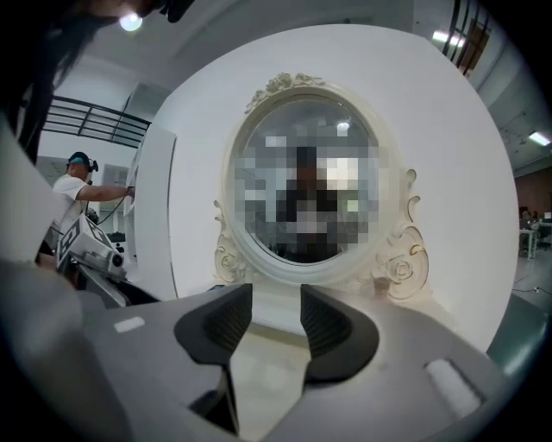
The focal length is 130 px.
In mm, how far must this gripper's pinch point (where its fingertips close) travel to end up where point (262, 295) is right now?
323

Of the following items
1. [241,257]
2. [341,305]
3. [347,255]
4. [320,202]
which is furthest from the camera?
[241,257]

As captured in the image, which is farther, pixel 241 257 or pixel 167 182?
pixel 167 182

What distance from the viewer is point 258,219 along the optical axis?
0.422 metres

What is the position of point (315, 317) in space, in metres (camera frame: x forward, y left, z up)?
(0.074, -0.026, -0.065)

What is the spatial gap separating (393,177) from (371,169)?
6.2 cm

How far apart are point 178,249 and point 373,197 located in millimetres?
1010

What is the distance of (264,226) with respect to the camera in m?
0.413

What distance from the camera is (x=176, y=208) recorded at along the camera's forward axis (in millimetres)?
738

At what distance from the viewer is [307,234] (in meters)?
0.356

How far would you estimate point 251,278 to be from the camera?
1.332 feet

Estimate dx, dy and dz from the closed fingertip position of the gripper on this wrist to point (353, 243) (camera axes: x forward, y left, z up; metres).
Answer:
(0.190, -0.200, -0.005)

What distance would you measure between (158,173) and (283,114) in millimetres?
984

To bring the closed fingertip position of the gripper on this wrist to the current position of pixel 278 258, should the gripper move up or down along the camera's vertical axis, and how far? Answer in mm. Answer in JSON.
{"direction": "down", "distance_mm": 63}

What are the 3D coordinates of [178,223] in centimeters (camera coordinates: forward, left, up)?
(71.2, 61.2, -2.0)

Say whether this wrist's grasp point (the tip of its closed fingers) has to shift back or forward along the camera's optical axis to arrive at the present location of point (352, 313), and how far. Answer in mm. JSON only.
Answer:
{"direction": "back", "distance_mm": 53}

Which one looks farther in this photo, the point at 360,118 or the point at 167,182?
the point at 167,182

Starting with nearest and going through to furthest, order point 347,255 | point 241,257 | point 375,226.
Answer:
point 375,226, point 347,255, point 241,257

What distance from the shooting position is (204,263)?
0.542m

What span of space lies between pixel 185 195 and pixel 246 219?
502 mm

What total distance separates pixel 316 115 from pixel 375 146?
208mm

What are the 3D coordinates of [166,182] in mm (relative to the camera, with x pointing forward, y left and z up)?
(813, 852, 291)

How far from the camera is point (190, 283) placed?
2.121 ft

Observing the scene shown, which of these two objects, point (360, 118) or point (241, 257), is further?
point (241, 257)

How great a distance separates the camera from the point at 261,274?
1.249ft

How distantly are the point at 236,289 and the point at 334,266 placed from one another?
266 mm

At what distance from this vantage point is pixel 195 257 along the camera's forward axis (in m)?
0.592
